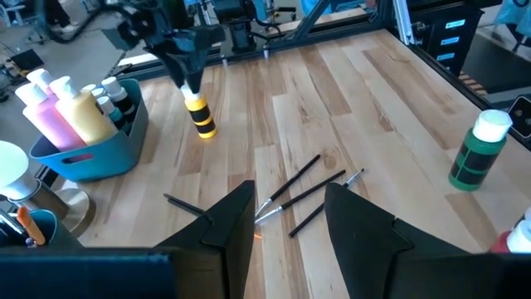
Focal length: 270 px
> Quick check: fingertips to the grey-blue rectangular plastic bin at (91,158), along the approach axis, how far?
28.4 centimeters.
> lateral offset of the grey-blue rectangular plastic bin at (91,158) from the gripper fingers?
28.1 centimeters left.
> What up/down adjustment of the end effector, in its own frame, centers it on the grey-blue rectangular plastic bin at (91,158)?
9.4 centimeters down.
